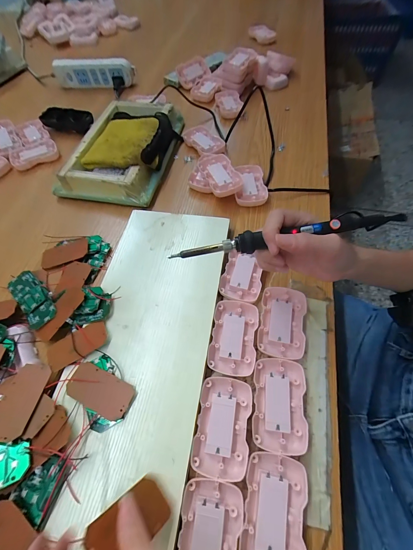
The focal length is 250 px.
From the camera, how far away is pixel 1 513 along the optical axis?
21.8 cm

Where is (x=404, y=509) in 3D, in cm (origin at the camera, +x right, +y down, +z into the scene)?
(23.2, 27.5, 28.9)

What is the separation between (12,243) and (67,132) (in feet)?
0.92

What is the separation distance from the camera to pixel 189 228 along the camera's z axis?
1.239ft

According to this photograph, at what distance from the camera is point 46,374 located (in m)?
0.28

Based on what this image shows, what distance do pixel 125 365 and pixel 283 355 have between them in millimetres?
186

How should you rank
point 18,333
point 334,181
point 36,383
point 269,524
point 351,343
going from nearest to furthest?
point 269,524, point 36,383, point 18,333, point 351,343, point 334,181

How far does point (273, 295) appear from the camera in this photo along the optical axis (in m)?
0.33

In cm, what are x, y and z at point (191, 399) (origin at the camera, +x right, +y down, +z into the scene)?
(-1.6, 13.3, 26.5)

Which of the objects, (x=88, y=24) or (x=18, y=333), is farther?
(x=88, y=24)

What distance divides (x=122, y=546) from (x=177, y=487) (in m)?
0.06

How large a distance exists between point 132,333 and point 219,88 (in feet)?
1.99

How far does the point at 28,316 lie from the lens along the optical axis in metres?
0.33

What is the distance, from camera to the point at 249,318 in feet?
1.03

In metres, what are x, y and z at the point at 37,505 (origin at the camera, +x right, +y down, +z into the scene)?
(-0.153, 0.209, 0.223)

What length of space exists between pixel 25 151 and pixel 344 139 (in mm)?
1507

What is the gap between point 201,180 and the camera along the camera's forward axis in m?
0.44

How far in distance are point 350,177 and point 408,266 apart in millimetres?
1470

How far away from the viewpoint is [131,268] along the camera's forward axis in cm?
34.7

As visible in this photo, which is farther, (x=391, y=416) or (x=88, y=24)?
(x=88, y=24)

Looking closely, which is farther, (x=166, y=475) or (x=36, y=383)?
(x=36, y=383)

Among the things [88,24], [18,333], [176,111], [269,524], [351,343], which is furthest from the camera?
[88,24]

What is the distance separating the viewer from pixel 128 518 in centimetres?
18.6
